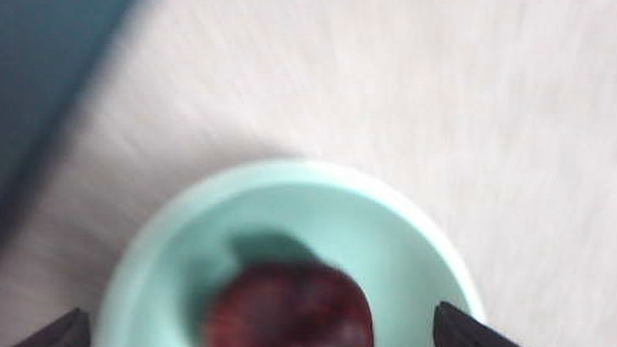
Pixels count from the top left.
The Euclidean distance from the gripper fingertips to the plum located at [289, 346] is 5.9 centimetres.
